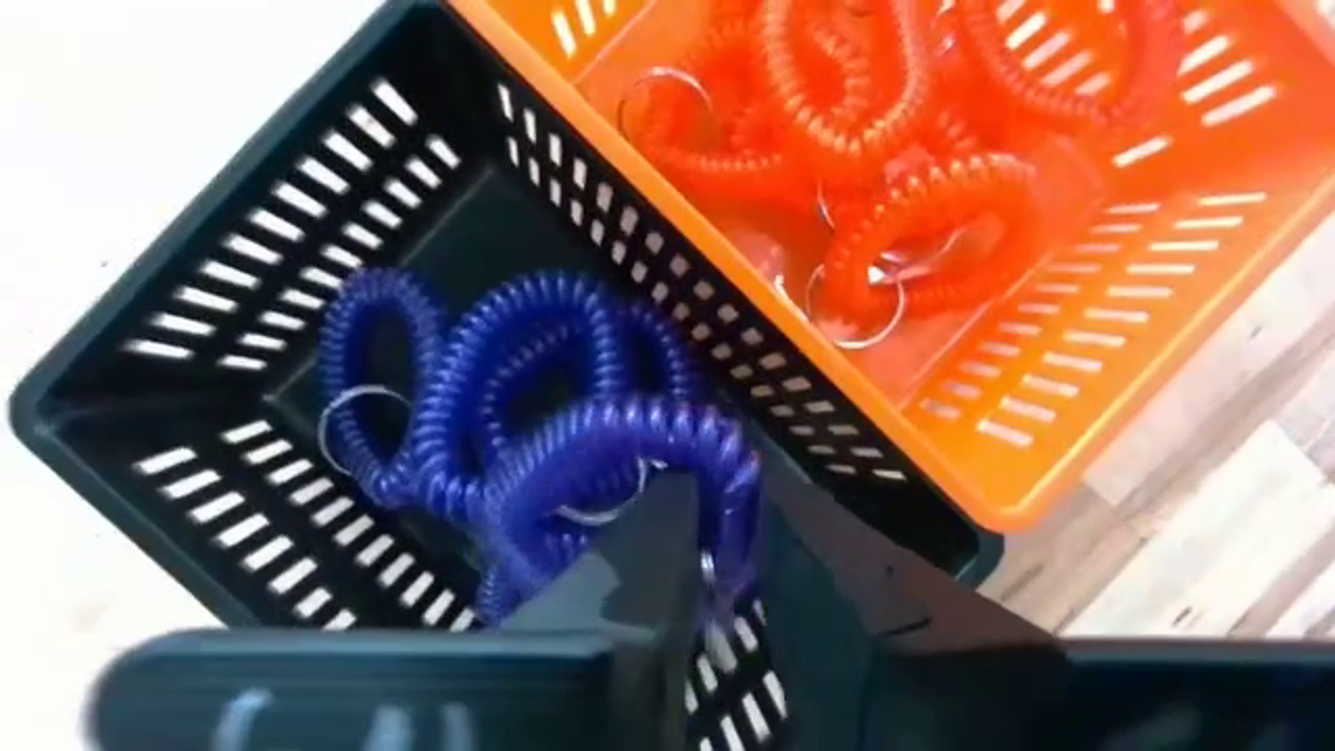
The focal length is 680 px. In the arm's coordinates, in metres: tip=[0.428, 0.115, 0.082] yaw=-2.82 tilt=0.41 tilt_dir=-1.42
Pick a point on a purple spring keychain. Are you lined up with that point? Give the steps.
Purple spring keychain: at (624, 451)
Going straight down, the gripper lands at: (735, 500)
Error right in the picture ≈ -0.018 m
Error up in the picture ≈ 0.007 m
Picture right, in the arm's axes = (cos(yaw), sin(yaw)) = (cos(-2.82), sin(-2.82)) = (-0.949, -0.316)
Picture up, in the arm's axes = (-sin(yaw), cos(yaw)) = (0.316, -0.949)
Move = error right × picture right + error up × picture up = -0.018 × (-0.949, -0.316) + 0.007 × (0.316, -0.949) = (0.019, -0.001) m
Goal = tip + move = (0.428, 0.115) + (0.019, -0.001) = (0.447, 0.114) m
Distance to move = √(0.019² + (-0.001)²) = 0.019 m
Lined up (within 0.02 m)? 0.019 < 0.02, so yes
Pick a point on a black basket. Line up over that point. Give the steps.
Black basket: at (230, 397)
Going straight down, the gripper lands at: (735, 500)
Error right in the picture ≈ -0.111 m
Error up in the picture ≈ 0.018 m
Picture right, in the arm's axes = (cos(yaw), sin(yaw)) = (cos(-2.82), sin(-2.82)) = (-0.949, -0.316)
Picture up, in the arm's axes = (-sin(yaw), cos(yaw)) = (0.316, -0.949)
Move = error right × picture right + error up × picture up = -0.111 × (-0.949, -0.316) + 0.018 × (0.316, -0.949) = (0.111, 0.018) m
Goal = tip + move = (0.428, 0.115) + (0.111, 0.018) = (0.539, 0.133) m
Distance to move = √(0.111² + 0.018²) = 0.112 m
Lined up before the move (within 0.02 m)? 0.112 ≥ 0.02, so no
